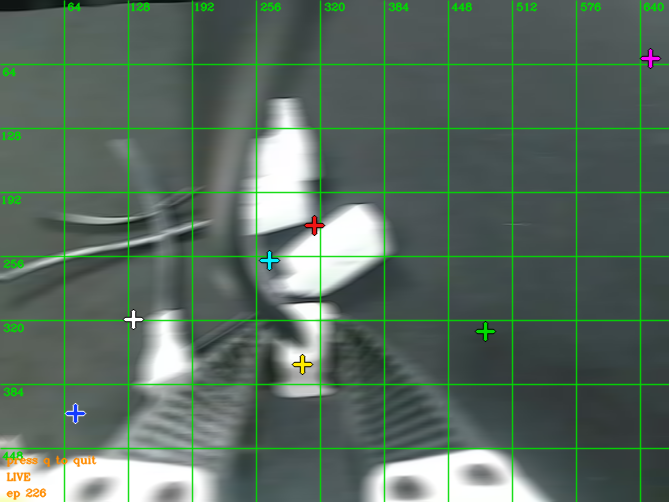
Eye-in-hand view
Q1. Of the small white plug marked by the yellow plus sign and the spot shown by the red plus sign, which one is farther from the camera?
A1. spot shown by the red plus sign

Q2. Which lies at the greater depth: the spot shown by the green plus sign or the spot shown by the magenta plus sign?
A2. spot shown by the magenta plus sign

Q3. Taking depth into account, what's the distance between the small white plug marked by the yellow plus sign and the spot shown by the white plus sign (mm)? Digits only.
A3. 168

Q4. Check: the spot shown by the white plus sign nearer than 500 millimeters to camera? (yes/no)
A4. Yes

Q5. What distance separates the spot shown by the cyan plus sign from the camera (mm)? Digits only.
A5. 257

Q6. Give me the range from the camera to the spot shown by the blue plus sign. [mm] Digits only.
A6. 235

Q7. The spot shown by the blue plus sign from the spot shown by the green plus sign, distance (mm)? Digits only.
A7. 203

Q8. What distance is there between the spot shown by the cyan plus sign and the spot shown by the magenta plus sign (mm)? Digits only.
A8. 256

